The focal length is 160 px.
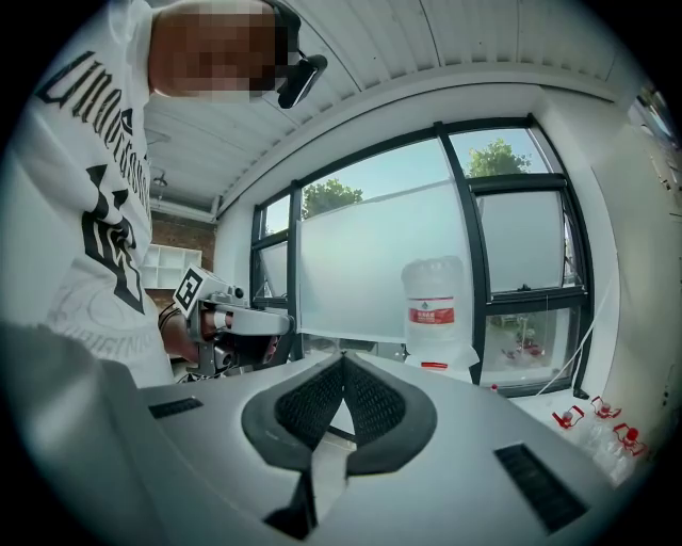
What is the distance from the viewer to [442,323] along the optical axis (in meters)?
0.54

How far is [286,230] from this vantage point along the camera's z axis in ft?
6.14

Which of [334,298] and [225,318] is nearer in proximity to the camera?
[225,318]

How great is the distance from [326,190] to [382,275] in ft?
3.75

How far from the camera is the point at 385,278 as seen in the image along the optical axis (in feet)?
4.19

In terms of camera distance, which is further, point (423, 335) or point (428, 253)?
point (428, 253)

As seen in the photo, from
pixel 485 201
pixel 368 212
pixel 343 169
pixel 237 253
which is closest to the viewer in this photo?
pixel 485 201

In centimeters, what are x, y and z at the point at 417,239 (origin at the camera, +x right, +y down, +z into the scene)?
(56.4, -26.3, 115.7)

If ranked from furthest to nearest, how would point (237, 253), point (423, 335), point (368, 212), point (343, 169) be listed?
point (237, 253)
point (343, 169)
point (368, 212)
point (423, 335)

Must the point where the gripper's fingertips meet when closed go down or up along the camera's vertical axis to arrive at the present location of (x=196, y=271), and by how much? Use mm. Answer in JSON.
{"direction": "up", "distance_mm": 56}

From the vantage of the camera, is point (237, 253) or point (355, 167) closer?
point (355, 167)

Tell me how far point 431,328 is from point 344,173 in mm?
1672

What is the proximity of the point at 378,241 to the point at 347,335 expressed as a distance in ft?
2.89

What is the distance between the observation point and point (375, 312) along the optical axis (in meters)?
1.30

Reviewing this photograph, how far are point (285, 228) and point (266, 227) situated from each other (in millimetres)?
492

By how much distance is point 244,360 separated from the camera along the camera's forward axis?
21.1cm

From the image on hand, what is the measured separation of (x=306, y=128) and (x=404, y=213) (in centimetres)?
132.0

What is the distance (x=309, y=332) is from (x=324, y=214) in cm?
127.7

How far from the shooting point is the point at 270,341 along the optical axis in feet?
0.71

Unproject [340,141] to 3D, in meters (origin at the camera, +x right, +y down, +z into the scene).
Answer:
(-0.032, -1.315, 1.333)

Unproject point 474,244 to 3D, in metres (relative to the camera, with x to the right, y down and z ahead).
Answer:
(0.857, -0.189, 0.873)

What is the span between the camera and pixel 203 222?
2.42 metres

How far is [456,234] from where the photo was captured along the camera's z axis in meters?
1.01

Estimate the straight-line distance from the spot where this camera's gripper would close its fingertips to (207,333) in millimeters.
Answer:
200

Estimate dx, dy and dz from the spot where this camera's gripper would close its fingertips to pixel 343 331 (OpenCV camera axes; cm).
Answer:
(0.7, 48.3, 134.0)

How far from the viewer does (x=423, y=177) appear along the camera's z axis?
1.14 m

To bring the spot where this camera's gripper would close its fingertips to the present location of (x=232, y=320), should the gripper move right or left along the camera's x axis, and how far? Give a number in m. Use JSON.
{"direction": "left", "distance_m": 0.135}
